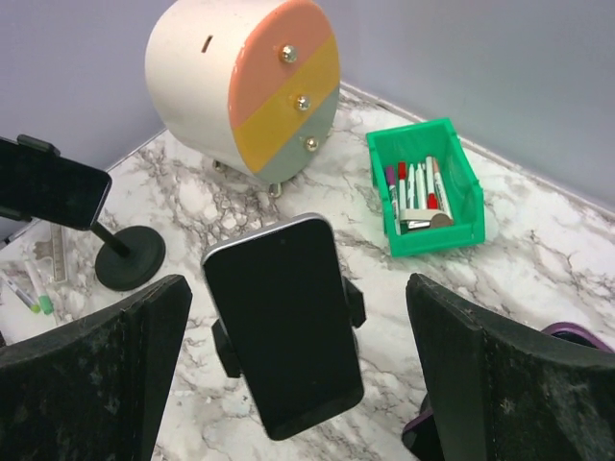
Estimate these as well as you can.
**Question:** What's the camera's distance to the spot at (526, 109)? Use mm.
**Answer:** The spot at (526, 109) sits 500 mm from the camera.

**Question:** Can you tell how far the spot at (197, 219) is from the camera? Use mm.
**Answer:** The estimated depth of the spot at (197, 219) from the camera is 615 mm.

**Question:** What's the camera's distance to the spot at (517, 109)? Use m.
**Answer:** The spot at (517, 109) is at a depth of 0.509 m.

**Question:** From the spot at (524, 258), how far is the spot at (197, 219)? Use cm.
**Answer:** The straight-line distance between the spot at (524, 258) and the spot at (197, 219) is 48.3 cm.

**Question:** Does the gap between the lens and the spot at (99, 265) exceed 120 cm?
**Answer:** No

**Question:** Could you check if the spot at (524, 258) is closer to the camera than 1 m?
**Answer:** Yes

